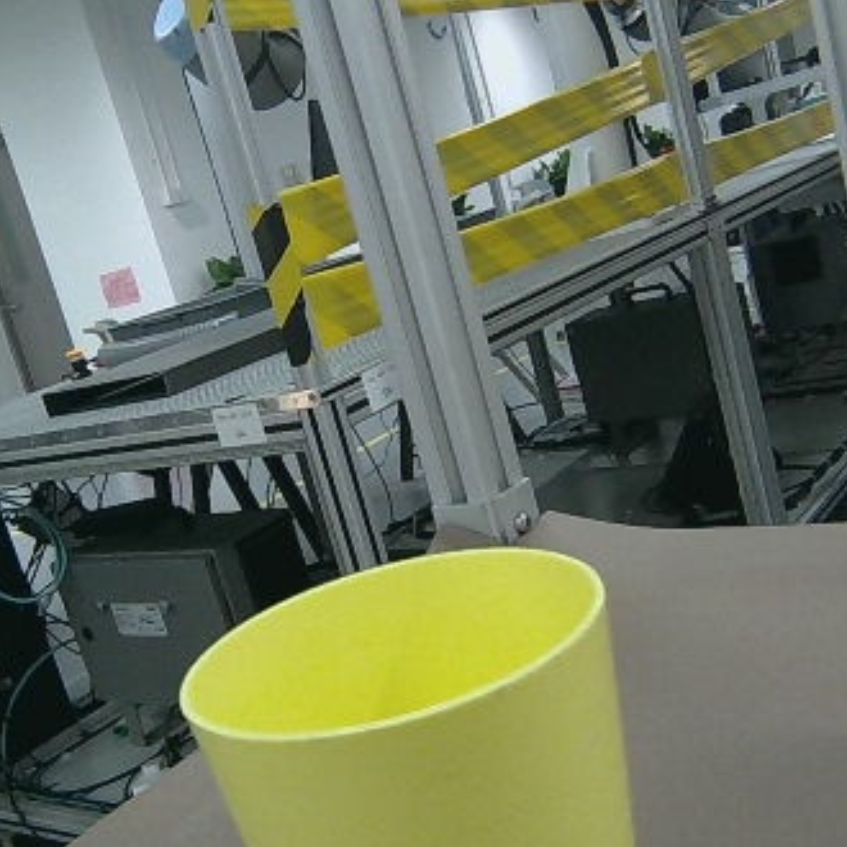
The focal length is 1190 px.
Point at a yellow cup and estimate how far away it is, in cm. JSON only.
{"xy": [406, 727], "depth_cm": 17.5}
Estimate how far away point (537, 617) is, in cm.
23.4
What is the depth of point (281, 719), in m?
0.235
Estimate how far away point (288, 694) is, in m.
0.239
